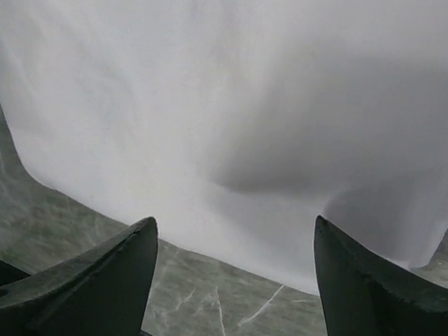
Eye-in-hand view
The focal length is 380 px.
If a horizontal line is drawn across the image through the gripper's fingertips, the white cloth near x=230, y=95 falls above it.
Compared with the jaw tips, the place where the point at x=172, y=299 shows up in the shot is lower.
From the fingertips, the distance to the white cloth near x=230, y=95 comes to 5.0 centimetres.
